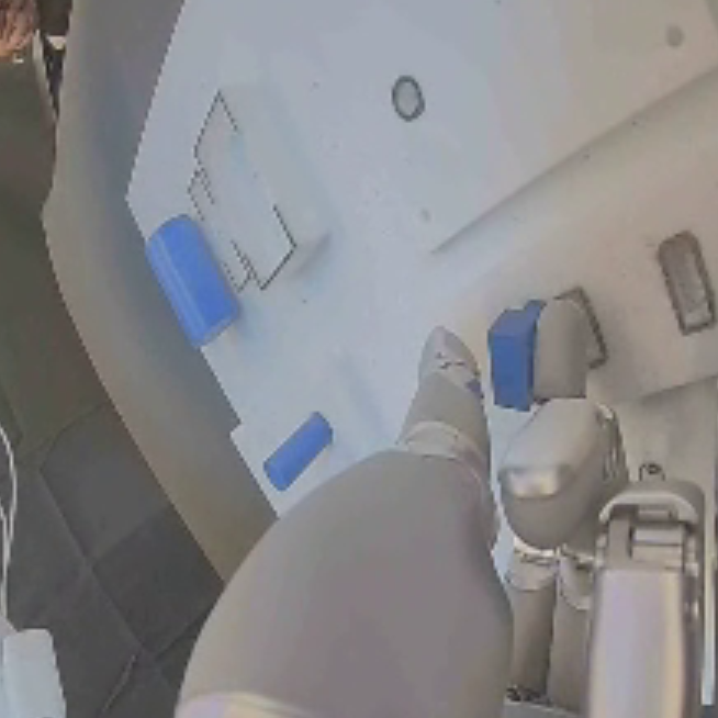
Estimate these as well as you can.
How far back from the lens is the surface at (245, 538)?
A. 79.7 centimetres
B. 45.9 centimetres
B
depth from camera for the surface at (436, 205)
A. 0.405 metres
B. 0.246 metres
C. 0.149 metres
C
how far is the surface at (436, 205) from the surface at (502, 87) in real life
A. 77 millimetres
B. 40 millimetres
B
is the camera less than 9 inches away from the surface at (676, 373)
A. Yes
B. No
A
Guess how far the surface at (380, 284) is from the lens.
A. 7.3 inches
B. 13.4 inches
A
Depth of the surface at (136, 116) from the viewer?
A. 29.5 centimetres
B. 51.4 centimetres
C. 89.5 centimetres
A
